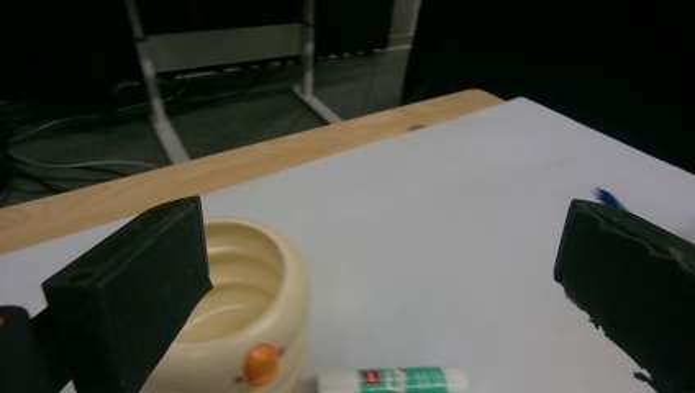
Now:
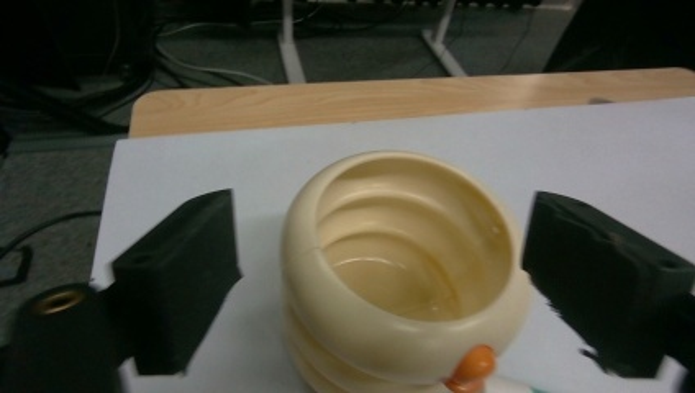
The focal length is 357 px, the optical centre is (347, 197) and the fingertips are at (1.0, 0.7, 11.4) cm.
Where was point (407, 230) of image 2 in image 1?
[241, 276]
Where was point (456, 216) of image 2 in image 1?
[262, 255]
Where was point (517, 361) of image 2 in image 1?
[340, 353]
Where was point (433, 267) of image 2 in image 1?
[268, 298]
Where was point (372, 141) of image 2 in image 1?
[223, 207]
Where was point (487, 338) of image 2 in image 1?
[266, 336]
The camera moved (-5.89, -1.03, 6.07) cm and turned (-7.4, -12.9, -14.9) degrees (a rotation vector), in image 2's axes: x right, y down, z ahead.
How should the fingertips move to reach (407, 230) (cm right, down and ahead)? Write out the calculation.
Match in image 1: (241, 276)
Lens distortion: small
With the camera's turn undone = (241, 276) rotated by (7.4, 12.9, 14.9) degrees = (315, 209)
Parallax in x = 315 - 407 = -92 px
Pixels from centre = 315 - 347 = -32 px
Depth = (focal length × move right - pixels from centre × move ahead) / parallax = (357 × (-5.89) - (-32) × 6.07) / (-92) = (-2102.73 - (-194.24)) / (-92) = -1908.49 / (-92) = 20.7 cm
Right of the camera = (x - centre x) × depth / focal length = (407 - 347) × 20.7 / 357 = 3.5 cm
Down from the camera = (y - centre y) × depth / focal length = (230 - 197) × 20.7 / 357 = 1.9 cm
From the fingertips = (right, down, depth) - fingertips = (3.5, 1.9, 20.7) - (1.0, 0.7, 11.4) = (2.5, 1.2, 9.3) cm
Between the fingers? no
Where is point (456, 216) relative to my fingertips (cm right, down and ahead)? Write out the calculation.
Match in image 1: (262, 255)
Lens distortion: small
With the camera's turn undone = (262, 255) rotated by (7.4, 12.9, 14.9) degrees = (338, 195)
Parallax in x = 338 - 456 = -118 px
Pixels from centre = 338 - 347 = -9 px
Depth = (focal length × move right - pixels from centre × move ahead) / parallax = (357 × (-5.89) - (-9) × 6.07) / (-118) = (-2102.73 - (-54.63)) / (-118) = -2048.1 / (-118) = 17.4 cm
Right of the camera = (x - centre x) × depth / focal length = (456 - 347) × 17.4 / 357 = 5.3 cm
Down from the camera = (y - centre y) × depth / focal length = (216 - 197) × 17.4 / 357 = 0.9 cm
From the fingertips = (right, down, depth) - fingertips = (5.3, 0.9, 17.4) - (1.0, 0.7, 11.4) = (4.3, 0.2, 6.0) cm
Between the fingers? no
